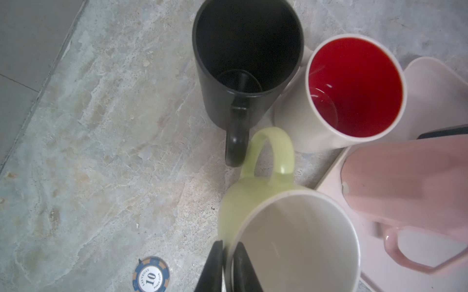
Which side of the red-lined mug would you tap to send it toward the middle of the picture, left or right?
right
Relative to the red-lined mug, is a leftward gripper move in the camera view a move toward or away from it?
away from
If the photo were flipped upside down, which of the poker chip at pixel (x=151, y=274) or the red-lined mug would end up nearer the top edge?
the poker chip
